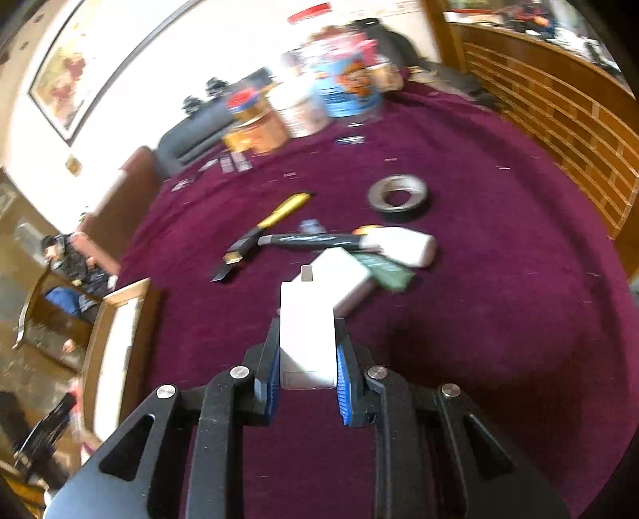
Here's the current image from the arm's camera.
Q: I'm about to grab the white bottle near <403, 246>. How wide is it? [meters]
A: 0.029 m.
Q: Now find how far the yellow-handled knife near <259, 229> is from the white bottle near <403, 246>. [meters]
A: 0.184 m.
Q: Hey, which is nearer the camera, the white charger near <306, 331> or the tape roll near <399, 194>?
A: The white charger.
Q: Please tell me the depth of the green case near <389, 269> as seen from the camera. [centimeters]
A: 18.9 cm.
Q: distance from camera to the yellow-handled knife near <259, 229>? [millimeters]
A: 303 mm.
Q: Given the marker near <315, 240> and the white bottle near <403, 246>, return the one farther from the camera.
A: The marker.
